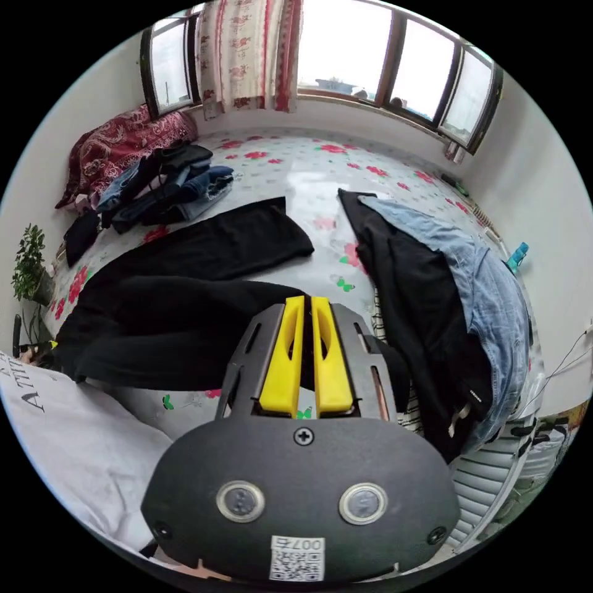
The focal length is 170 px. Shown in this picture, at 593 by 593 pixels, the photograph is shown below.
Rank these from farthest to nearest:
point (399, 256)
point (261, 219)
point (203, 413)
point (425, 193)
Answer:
point (425, 193), point (261, 219), point (399, 256), point (203, 413)

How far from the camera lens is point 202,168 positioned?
47.3 centimetres

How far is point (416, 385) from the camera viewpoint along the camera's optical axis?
0.990 feet

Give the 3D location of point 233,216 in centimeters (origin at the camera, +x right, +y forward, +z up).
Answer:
(-22.0, 53.2, 29.6)

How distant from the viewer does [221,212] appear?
1.848 ft

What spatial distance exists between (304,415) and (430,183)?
5.466 feet

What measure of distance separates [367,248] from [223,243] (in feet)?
1.438

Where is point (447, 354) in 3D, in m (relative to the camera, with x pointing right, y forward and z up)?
(0.319, 0.279, -0.109)

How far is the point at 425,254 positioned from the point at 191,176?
0.767 m

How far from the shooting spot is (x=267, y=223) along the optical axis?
53.0 centimetres

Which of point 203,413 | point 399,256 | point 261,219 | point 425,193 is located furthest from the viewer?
point 425,193

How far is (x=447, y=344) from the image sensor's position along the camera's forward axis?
0.286 m

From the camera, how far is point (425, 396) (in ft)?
0.933

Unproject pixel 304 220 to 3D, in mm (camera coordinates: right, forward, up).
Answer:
(22, 558, 283)

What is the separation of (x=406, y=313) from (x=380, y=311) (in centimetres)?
6.6

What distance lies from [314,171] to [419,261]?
70.2 centimetres

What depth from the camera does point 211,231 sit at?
1.660ft

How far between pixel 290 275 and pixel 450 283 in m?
0.409

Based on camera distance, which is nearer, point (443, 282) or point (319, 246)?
point (443, 282)

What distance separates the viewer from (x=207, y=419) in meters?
0.293

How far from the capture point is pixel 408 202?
0.708 m

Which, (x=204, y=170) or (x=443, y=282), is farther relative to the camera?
(x=204, y=170)

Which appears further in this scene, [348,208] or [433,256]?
[348,208]
